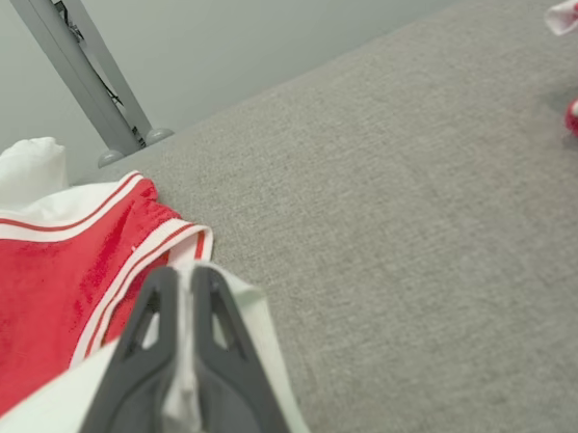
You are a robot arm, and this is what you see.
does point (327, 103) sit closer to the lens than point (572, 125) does no
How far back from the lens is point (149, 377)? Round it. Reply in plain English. It's about 7 cm away.
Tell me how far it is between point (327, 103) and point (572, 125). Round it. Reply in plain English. Somewhere around 12 cm.
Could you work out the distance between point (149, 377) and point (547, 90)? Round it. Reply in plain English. I'd say 22 cm.
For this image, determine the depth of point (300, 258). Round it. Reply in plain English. Roughly 20 cm from the viewpoint.
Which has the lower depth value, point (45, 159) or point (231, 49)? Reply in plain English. That's point (45, 159).
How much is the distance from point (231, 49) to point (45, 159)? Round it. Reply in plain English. Roughly 34 cm in a straight line.
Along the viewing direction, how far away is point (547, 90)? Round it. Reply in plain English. Looks like 24 cm.
